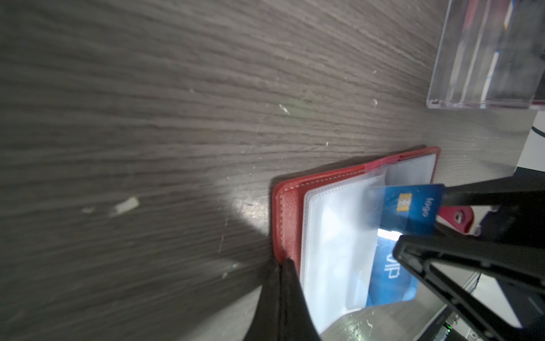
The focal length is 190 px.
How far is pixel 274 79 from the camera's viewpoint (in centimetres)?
7.2

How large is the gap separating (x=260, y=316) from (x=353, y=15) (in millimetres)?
116

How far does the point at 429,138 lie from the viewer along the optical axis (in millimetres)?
152

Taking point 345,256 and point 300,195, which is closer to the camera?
point 300,195

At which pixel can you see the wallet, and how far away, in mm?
[290,212], 90 mm

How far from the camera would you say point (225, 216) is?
0.076m

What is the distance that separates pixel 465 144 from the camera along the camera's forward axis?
20.3 cm

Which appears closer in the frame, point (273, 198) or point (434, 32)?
point (273, 198)

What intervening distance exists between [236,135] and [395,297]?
0.508 feet

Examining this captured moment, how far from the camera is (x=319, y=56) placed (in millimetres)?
79

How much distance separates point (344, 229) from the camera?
0.109m

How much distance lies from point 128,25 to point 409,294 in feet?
0.661

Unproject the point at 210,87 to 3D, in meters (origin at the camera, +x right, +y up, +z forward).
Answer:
(-0.022, 0.023, 0.062)

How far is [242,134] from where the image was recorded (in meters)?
0.071

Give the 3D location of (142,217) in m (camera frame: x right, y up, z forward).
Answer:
(-0.043, -0.016, 0.061)

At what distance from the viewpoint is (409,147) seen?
13.9 centimetres

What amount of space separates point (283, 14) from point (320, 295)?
0.133 meters

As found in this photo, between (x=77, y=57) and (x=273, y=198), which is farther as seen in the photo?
(x=273, y=198)
